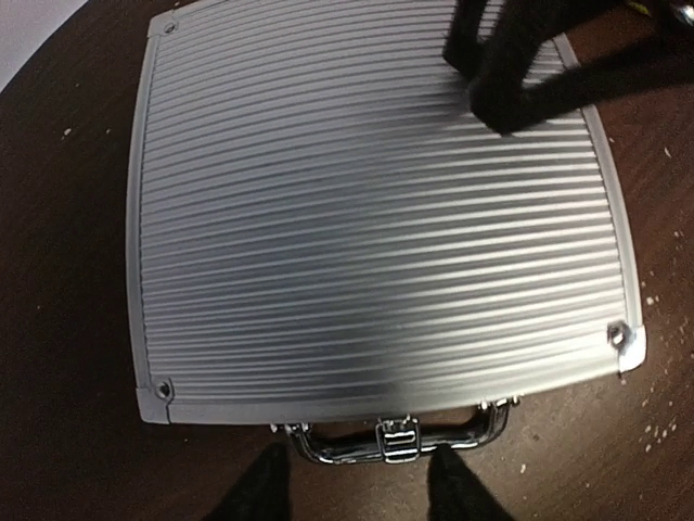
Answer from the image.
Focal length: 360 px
**Length of the straight line joining the point at x=335, y=334 and the metal handle at x=396, y=444? No need to be exact. Tell me briefly.**
Looks like 83 millimetres.

**Estimate how far from the lens the point at x=335, y=334 is. No need to be exact. Tell me briefly.**
About 119 millimetres from the camera.

**What's the depth to the point at x=410, y=229? No need to be exact. Tell me briefly.**
About 121 millimetres.

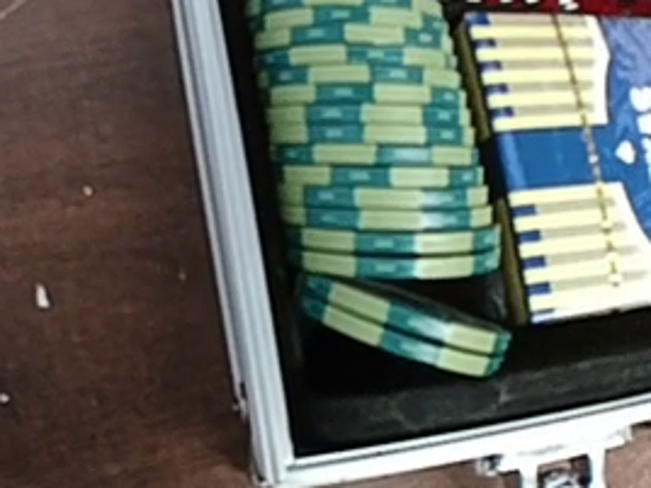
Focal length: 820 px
**Length of the straight line joining the silver case at x=200, y=105 and the point at x=567, y=156? No need to be exact. Tell me briefly.**
Looks like 74 millimetres.

**Estimate how far from the lens the green-and-cream chips at x=365, y=93 is. No need to be exact. Tell me briefly.**
About 137 millimetres from the camera.

**What's the depth to the silver case at x=200, y=105? No need to be exact. Tell me briefly.**
About 146 millimetres.

